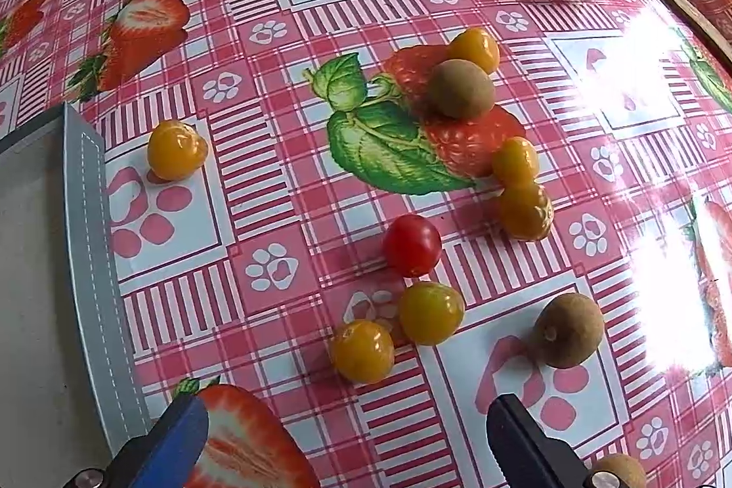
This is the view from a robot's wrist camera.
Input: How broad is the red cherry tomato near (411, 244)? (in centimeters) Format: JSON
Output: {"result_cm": 2.0}
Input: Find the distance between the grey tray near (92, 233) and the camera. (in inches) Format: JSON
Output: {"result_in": 5.4}
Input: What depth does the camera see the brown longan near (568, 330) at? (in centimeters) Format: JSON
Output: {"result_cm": 12.0}
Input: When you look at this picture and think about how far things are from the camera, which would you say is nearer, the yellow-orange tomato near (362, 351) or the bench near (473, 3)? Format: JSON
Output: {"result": "yellow-orange tomato"}
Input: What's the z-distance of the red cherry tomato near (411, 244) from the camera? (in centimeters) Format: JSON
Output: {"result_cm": 13.2}
